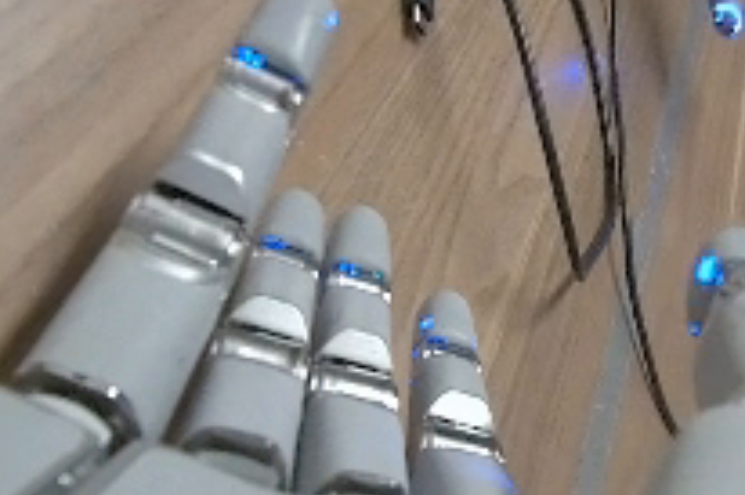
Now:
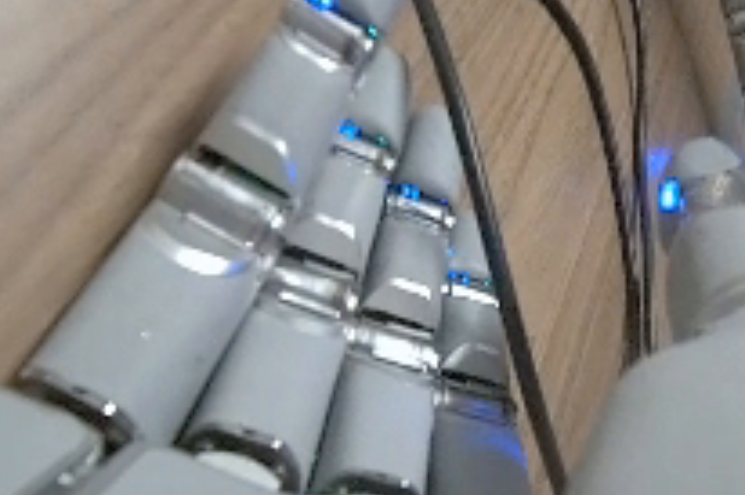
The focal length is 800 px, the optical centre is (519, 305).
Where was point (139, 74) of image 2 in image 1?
out of view
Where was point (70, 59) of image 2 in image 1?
out of view
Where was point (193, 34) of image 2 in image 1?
out of view
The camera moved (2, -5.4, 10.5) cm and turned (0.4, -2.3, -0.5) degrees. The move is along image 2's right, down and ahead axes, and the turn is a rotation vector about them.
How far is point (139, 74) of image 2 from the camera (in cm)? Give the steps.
In image 1: out of view, so can't triangulate
Depth ≈ 13.9 cm
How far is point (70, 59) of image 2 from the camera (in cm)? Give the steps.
In image 1: out of view, so can't triangulate
Depth ≈ 13.0 cm
